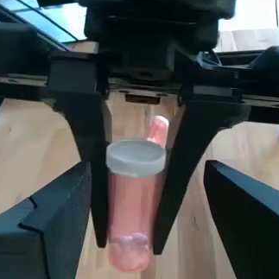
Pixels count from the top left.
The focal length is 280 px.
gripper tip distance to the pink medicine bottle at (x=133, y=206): 3.7 centimeters
